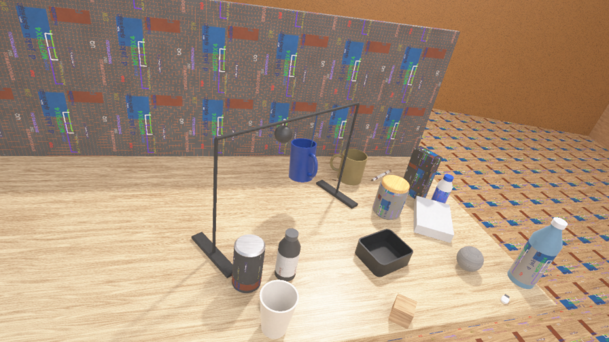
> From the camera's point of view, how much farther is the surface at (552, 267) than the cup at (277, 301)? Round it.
Approximately 134 centimeters
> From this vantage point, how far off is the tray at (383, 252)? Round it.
Approximately 95 centimeters
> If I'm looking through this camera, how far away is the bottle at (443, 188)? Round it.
Approximately 114 centimeters
